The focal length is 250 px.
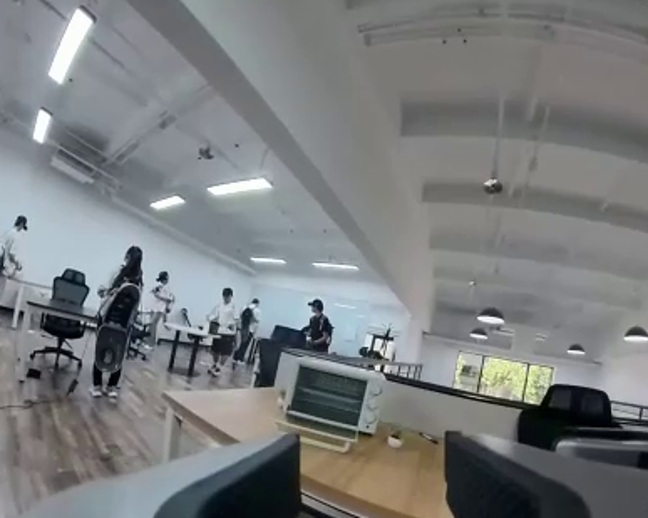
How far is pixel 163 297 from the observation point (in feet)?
16.542

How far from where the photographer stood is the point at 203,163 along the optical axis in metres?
4.233

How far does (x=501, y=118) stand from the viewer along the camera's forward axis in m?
1.664

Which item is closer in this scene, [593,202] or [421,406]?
[421,406]

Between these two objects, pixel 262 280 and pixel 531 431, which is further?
pixel 262 280

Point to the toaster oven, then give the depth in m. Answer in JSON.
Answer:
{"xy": [330, 393], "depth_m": 1.000}

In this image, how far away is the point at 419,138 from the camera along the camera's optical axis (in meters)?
2.784

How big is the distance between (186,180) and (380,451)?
17.954 feet

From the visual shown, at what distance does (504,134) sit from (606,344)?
5.746 metres

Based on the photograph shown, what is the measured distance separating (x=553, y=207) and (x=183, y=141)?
5513 mm

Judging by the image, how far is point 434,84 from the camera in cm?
211.9

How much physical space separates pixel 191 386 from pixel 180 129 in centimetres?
368.9

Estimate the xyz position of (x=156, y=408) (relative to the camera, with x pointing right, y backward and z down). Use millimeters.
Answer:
(-1828, -2177, 1440)

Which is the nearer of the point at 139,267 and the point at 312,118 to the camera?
the point at 312,118

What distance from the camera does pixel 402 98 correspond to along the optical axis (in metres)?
2.400

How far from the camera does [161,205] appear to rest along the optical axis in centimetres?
484.0

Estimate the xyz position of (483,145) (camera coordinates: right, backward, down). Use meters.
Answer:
(1.753, -2.519, -1.406)

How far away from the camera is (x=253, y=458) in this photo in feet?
0.194
